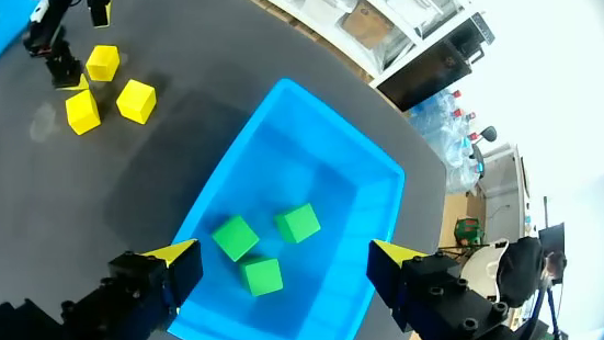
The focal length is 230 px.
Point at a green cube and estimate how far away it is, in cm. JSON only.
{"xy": [236, 238], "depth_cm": 18.4}
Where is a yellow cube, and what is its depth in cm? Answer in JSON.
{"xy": [136, 101], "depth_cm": 17.6}
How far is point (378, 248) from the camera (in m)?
0.094
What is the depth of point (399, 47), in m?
1.343
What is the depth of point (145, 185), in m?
0.188
